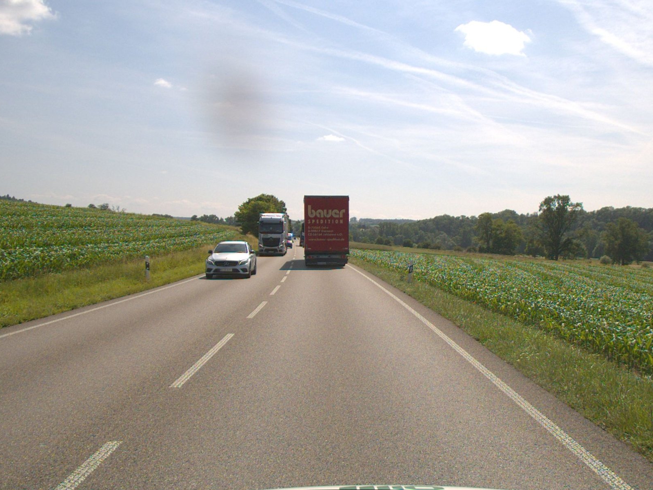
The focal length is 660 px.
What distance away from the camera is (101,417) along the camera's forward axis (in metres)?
5.85

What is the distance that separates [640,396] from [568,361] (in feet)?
6.11

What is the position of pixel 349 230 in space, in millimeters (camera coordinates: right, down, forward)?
(1290, -768, 36854)

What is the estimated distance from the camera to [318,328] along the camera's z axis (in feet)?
38.4

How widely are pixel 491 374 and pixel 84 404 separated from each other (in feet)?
14.4

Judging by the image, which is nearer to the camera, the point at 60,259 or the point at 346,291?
the point at 346,291

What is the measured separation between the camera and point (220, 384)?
7.00 metres

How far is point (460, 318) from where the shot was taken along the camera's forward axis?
12.5 meters

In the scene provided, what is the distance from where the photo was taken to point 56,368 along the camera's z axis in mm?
8062

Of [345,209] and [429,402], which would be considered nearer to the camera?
[429,402]

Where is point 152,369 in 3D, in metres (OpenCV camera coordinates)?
(-2.09, 1.42, 8.03)

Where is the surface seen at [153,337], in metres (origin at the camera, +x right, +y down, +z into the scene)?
(-2.76, 1.41, 10.65)

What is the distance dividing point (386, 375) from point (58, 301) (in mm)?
10130

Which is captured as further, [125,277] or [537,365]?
[125,277]

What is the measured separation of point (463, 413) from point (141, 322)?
816 centimetres

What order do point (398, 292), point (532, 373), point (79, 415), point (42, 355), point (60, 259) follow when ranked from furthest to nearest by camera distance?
1. point (60, 259)
2. point (398, 292)
3. point (42, 355)
4. point (532, 373)
5. point (79, 415)

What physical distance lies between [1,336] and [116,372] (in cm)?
393

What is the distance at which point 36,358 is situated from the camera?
876 cm

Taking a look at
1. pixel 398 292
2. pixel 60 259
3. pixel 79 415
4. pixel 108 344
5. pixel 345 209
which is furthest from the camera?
pixel 345 209

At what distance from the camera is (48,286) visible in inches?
694

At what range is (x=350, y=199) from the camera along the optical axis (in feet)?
119

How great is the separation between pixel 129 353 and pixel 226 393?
295cm

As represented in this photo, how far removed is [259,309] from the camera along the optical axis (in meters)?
14.9
